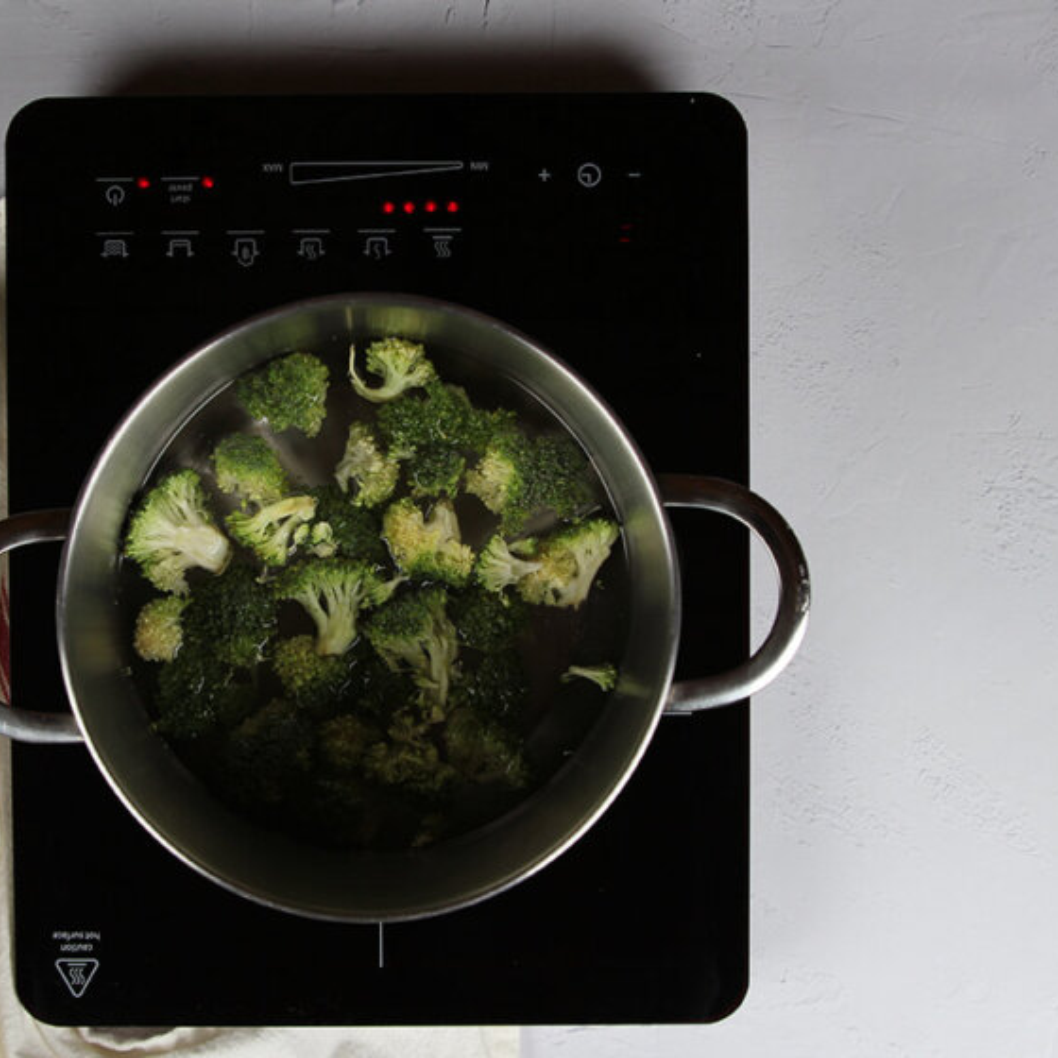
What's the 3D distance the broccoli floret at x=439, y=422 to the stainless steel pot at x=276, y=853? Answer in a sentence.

Measured point to point, the broccoli floret at x=439, y=422 and the stainless steel pot at x=276, y=853 are 6.7 in apart.

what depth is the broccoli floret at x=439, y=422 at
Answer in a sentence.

The scene depth at the broccoli floret at x=439, y=422 is 25.4 in.

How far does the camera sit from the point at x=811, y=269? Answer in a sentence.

Relative to the camera, the point at x=811, y=269 sits at a depth of 28.2 in.

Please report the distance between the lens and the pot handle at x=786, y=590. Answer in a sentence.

In this image, the depth of the pot handle at x=786, y=590 is roughly 23.3 in.

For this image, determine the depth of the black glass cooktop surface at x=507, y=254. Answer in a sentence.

The estimated depth of the black glass cooktop surface at x=507, y=254 from the camera is 26.4 in.

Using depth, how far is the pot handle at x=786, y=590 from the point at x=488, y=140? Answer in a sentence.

The distance from the pot handle at x=786, y=590 to the point at x=488, y=140 is 8.3 in.

